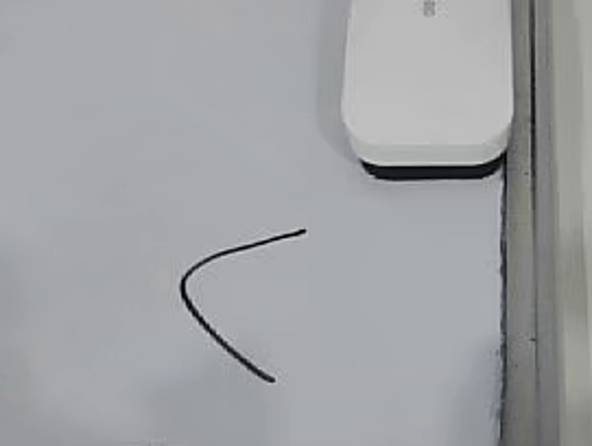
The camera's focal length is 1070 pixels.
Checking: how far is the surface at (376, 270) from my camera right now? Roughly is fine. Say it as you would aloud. Thirty-seven centimetres
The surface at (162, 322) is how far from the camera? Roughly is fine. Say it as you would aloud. Thirty-six centimetres
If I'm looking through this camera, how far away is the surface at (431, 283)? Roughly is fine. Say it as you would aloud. Thirty-six centimetres
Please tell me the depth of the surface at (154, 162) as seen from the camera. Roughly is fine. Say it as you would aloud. Forty-one centimetres
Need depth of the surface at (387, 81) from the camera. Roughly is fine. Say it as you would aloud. Thirty-eight centimetres
